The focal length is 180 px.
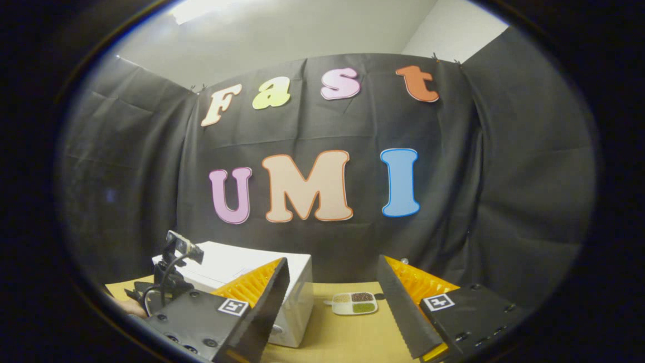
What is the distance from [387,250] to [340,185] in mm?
364

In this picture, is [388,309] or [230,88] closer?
[388,309]

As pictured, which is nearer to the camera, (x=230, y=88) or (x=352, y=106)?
(x=352, y=106)

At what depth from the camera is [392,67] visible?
72.3 centimetres

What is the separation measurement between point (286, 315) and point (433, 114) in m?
0.976

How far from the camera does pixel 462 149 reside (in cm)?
60.7

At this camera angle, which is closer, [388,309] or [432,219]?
[388,309]

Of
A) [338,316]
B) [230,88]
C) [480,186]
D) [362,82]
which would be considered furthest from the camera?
[230,88]

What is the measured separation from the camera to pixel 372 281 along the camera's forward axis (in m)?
0.642

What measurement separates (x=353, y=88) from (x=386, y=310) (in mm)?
1051

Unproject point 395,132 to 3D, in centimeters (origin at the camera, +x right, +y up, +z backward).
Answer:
(30.9, 23.9, -69.1)

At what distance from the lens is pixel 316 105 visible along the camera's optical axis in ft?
2.506

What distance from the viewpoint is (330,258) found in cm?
68.1

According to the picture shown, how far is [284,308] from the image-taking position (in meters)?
0.251

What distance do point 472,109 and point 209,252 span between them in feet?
4.339

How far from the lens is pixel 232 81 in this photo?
895 mm

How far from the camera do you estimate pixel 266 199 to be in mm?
750

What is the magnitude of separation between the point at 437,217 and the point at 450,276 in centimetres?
38.7

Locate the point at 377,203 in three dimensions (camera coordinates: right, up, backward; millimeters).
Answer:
(215, -100, -678)

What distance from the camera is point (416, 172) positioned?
66.5 centimetres

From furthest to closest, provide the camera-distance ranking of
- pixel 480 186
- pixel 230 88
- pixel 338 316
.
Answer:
pixel 230 88, pixel 480 186, pixel 338 316

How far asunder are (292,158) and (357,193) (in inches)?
12.50

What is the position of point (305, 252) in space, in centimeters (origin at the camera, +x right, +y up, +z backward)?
(-7.3, -33.8, -69.8)
